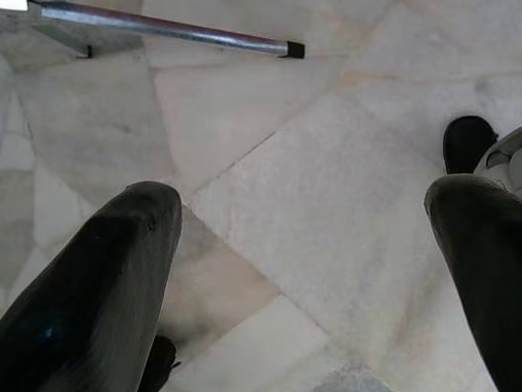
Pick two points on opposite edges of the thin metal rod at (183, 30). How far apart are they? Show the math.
Actual span ≈ 32.1 cm
Edges: (41, 7), (288, 48)
Apparent span = √((288 − 41)² + (48 − 7)²) = 250 px
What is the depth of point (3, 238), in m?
0.89
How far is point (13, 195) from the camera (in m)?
0.86
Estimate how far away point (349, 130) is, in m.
0.64
